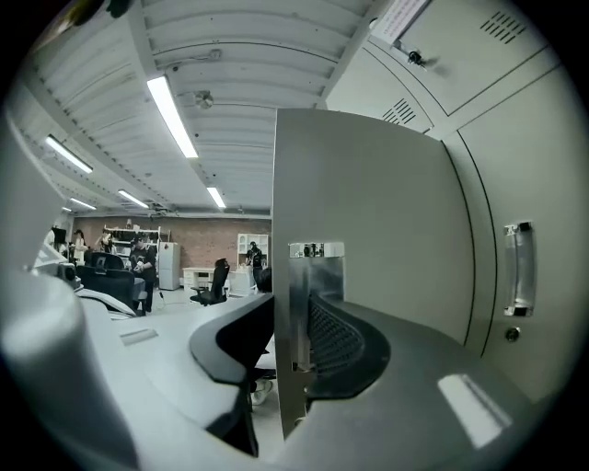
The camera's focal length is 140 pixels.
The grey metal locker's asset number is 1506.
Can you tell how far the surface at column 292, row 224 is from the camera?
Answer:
0.103 metres from the camera.
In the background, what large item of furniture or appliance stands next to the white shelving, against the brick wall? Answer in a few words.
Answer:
A white refrigerator-like cabinet
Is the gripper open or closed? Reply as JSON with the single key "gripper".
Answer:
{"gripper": "open"}
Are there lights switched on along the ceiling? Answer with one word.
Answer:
Yes
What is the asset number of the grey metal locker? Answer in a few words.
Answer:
1506
